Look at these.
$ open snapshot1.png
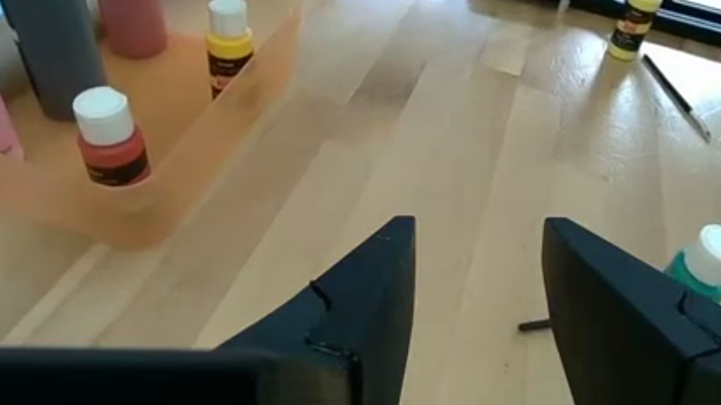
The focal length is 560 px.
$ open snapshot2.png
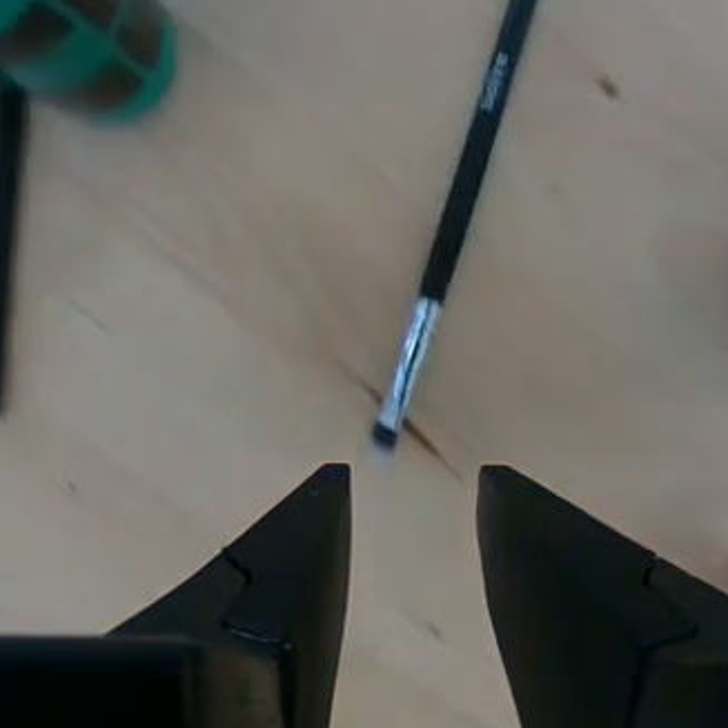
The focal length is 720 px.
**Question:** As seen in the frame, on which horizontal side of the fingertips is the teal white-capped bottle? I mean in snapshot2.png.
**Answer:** Left

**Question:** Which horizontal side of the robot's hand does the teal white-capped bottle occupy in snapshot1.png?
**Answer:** Right

